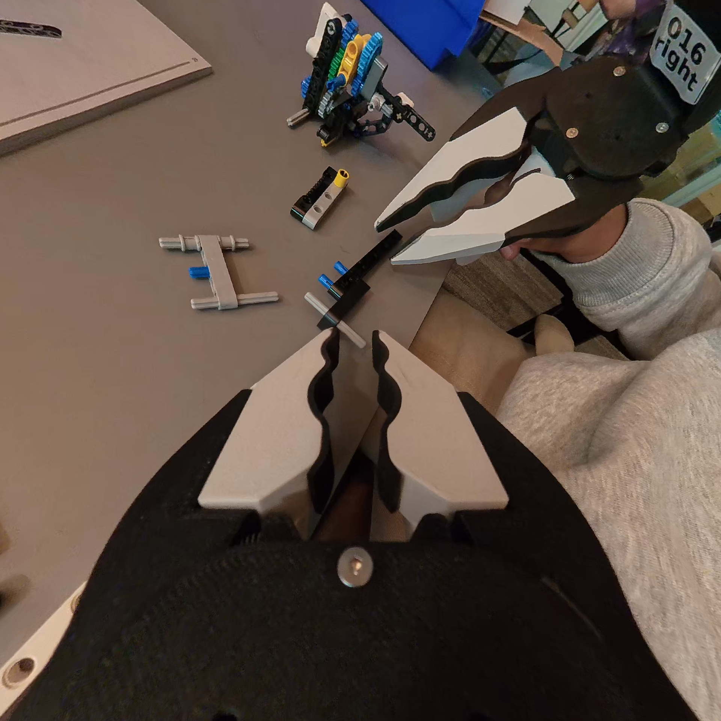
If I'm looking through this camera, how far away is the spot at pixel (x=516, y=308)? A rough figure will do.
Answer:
~159 cm.
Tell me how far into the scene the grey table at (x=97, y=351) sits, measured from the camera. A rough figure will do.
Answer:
~11 cm.
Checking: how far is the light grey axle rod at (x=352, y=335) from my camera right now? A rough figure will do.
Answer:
~16 cm.
